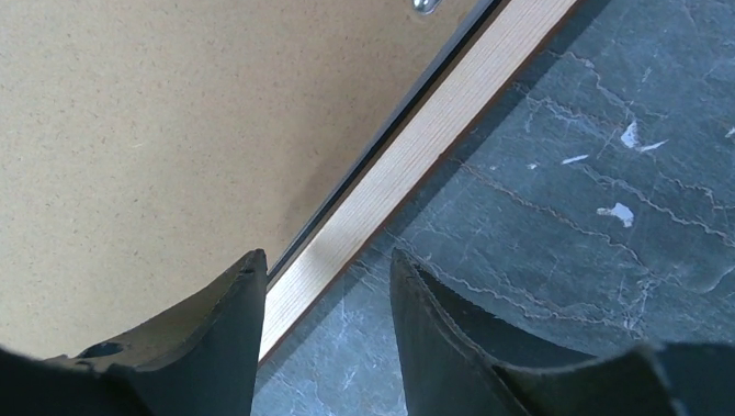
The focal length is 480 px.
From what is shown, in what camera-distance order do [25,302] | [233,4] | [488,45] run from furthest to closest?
[25,302] > [233,4] > [488,45]

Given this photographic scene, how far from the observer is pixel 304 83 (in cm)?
16.9

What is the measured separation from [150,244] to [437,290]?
0.141 m

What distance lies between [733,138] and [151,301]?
223mm

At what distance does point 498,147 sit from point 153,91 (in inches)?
5.32

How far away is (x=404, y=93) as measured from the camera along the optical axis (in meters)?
0.163

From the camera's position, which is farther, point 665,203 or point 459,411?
point 665,203

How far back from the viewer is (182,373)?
0.064 m

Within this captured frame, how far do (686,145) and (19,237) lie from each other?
27.3 centimetres

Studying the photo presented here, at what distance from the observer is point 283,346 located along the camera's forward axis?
199mm

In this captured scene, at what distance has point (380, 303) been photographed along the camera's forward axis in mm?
186

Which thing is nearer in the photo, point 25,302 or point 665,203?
point 665,203

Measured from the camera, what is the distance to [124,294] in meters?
0.206

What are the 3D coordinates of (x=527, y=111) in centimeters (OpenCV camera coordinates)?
(5.4, -3.3, 16.5)

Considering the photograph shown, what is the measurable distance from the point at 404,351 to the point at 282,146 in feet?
0.300

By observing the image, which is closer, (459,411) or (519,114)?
(459,411)

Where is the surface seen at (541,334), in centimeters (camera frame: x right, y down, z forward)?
(6.0, 4.4, 17.1)

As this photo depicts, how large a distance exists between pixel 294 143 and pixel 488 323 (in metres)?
0.108

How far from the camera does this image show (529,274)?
0.557 feet

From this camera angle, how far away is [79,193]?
20.1cm

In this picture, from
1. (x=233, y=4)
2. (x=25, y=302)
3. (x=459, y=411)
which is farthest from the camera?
(x=25, y=302)

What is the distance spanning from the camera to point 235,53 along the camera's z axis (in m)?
0.173

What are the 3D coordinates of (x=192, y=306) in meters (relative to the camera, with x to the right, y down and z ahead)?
(-0.036, 0.020, 0.094)
